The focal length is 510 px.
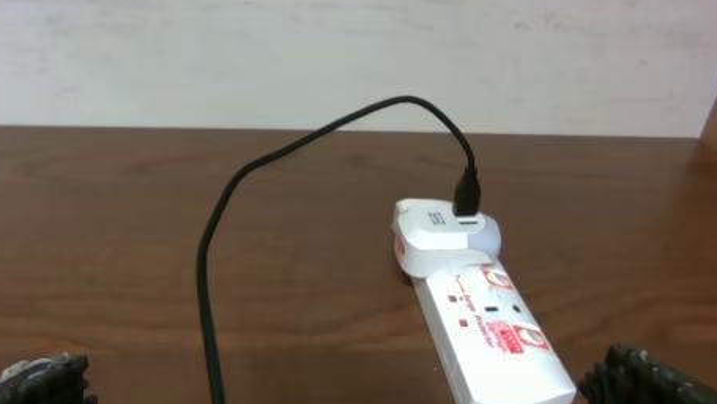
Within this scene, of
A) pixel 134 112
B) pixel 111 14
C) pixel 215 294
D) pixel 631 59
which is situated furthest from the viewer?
pixel 631 59

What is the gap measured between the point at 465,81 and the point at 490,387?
16.43 inches

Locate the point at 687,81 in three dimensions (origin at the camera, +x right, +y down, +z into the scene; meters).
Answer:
(0.404, -0.148, 0.652)

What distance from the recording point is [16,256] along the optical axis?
1.217ft

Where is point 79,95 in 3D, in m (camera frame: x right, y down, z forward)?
(-0.311, -0.119, 0.552)

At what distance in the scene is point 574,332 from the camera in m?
0.353

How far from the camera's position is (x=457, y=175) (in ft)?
1.767

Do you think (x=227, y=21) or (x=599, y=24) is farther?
(x=599, y=24)

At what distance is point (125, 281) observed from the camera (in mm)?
356

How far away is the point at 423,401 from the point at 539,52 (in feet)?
1.511

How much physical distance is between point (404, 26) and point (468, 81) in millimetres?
104

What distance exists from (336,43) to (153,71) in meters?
0.204

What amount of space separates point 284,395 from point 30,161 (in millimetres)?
393

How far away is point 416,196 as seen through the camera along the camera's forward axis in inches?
19.47

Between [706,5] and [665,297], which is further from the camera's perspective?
[706,5]

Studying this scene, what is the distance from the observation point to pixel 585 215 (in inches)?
19.24

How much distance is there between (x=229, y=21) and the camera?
0.540 meters

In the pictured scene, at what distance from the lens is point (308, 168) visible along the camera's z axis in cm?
52.8

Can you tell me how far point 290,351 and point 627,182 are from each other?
1.393ft

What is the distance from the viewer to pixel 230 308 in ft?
1.125

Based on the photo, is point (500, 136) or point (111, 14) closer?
point (111, 14)

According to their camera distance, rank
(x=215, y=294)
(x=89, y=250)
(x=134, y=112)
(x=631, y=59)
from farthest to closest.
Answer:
(x=631, y=59)
(x=134, y=112)
(x=89, y=250)
(x=215, y=294)

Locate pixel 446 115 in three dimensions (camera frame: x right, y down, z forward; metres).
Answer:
(0.106, -0.104, 0.630)
